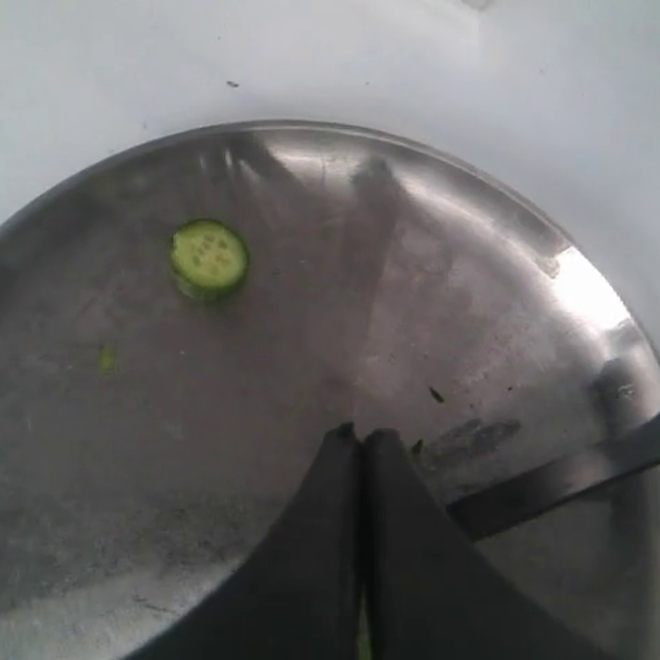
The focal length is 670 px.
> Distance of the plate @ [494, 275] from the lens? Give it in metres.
Approx. 0.263 m
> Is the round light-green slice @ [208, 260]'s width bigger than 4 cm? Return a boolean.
False
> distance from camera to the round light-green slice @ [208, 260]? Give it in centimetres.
Approx. 22.3 cm
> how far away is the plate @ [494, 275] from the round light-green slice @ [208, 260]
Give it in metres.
Approx. 0.110 m
